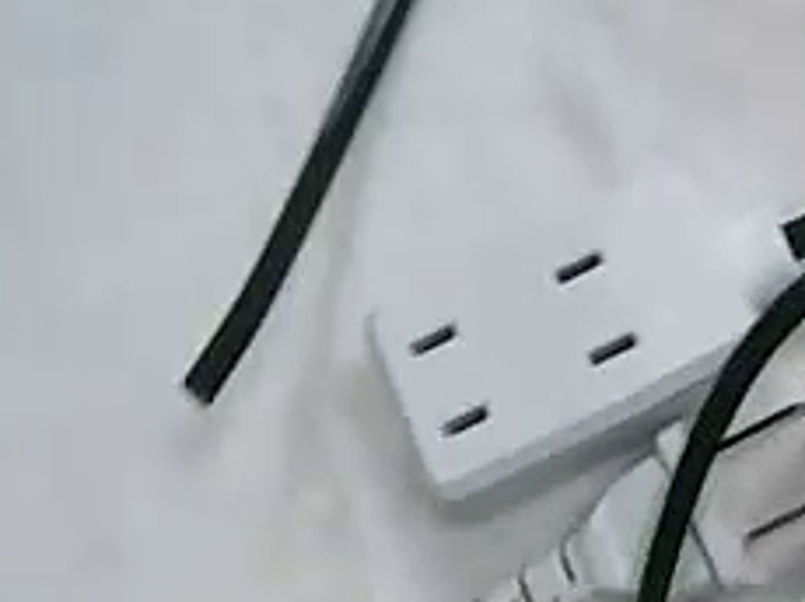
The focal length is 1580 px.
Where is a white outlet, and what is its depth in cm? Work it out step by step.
Location: (530, 355)
Edges: (393, 396), (794, 269)
Size in the image = √((794 - 393)² + (396 - 269)²) = 421 px
Actual size ≈ 5.6 cm
Depth = focal length · actual size / size in the image = 1580 · 5.6 / 421 = 21.0 cm
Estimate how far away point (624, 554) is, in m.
0.214
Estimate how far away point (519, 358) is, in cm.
20.8
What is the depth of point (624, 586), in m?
0.215
